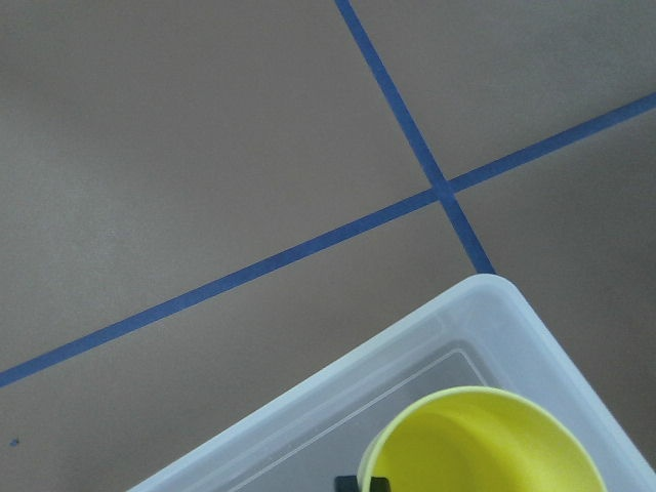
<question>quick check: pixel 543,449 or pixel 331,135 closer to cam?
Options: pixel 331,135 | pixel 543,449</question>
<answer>pixel 543,449</answer>
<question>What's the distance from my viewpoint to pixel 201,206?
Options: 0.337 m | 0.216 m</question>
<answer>0.337 m</answer>
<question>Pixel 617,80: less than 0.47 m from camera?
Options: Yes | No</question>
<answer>Yes</answer>
